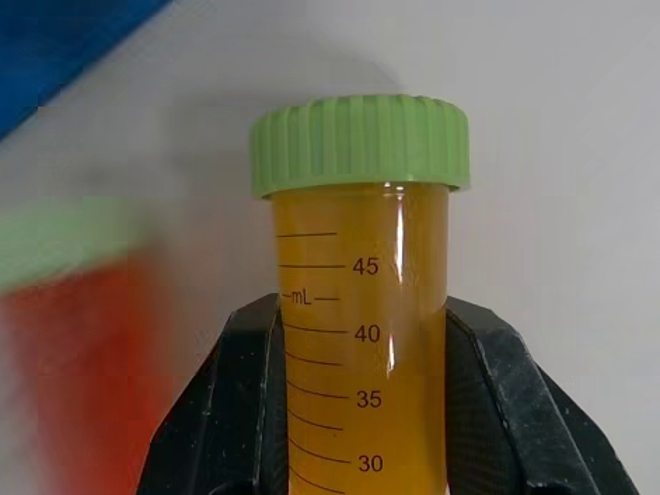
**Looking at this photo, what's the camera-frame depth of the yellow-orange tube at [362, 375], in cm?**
It's 7.9 cm away.

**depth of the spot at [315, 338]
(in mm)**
The camera is 82 mm from the spot at [315, 338].

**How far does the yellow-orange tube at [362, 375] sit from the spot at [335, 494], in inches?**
Approximately 0.8 in.

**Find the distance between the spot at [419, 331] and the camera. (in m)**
The depth is 0.081 m.

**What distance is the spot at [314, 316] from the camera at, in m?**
Its depth is about 0.082 m.

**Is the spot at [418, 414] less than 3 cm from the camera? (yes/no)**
No

